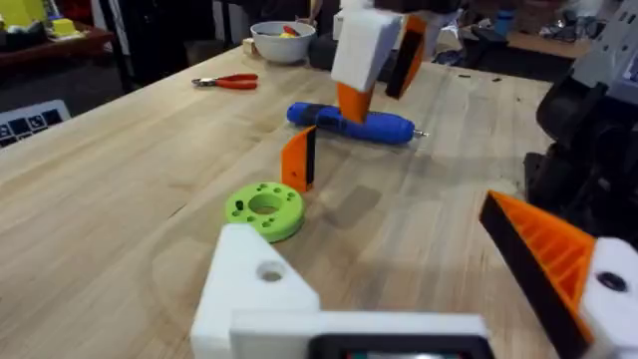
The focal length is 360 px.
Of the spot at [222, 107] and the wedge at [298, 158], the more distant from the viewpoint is the spot at [222, 107].
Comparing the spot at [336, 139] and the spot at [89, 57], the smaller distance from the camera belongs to the spot at [336, 139].
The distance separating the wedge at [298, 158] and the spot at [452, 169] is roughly 23.1 centimetres.
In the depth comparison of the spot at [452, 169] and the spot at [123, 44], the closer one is the spot at [452, 169].
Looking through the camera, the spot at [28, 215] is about 41.1 centimetres away.
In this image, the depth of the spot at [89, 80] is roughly 309.2 centimetres.
